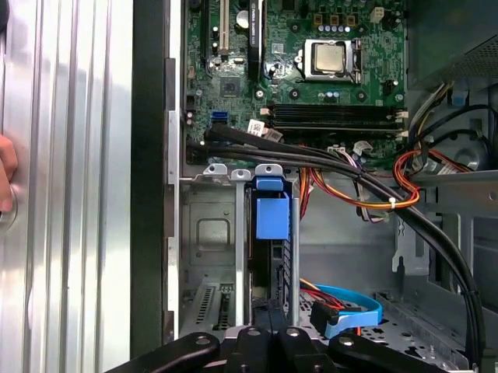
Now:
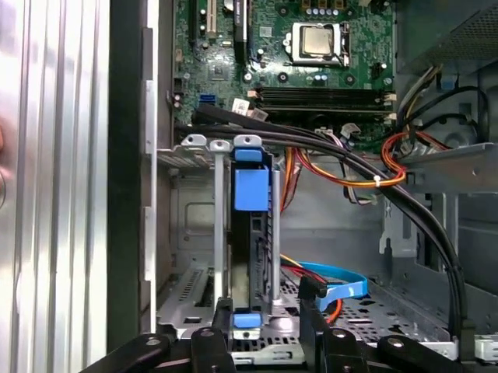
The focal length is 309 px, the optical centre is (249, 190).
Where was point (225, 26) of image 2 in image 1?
[237, 43]
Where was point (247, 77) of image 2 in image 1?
[259, 94]
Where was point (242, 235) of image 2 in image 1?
[263, 262]
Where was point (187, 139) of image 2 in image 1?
[208, 168]
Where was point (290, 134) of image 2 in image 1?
[305, 155]
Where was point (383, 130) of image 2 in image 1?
[394, 147]
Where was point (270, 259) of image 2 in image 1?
[289, 284]
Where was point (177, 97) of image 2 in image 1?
[189, 114]
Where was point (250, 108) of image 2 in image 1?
[264, 128]
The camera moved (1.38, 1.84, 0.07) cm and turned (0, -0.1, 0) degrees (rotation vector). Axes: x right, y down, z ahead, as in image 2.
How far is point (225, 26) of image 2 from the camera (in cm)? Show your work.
Match in image 1: (237, 43)
Lens distortion: small
Corrected for the turn = (237, 43) rotated by (0, 0.1, 0) degrees = (238, 43)
Shift in y = 43 - 26 = 17 px
Pixels from centre = 43 - 190 = -147 px
Depth = (focal length * move down - pixels from centre * move ahead) / shift = (309 * 1.84 - (-147) * 0.07) / 17 = (568.56 - (-10.29)) / 17 = 578.85 / 17 = 34.1 cm
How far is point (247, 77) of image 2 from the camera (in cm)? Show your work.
Match in image 1: (259, 94)
Lens distortion: small
Corrected for the turn = (259, 94) rotated by (0, 0.1, 0) degrees = (260, 94)
Shift in y = 94 - 77 = 17 px
Pixels from centre = 94 - 190 = -96 px
Depth = (focal length * move down - pixels from centre * move ahead) / shift = (309 * 1.84 - (-96) * 0.07) / 17 = (568.56 - (-6.72)) / 17 = 575.28 / 17 = 33.8 cm
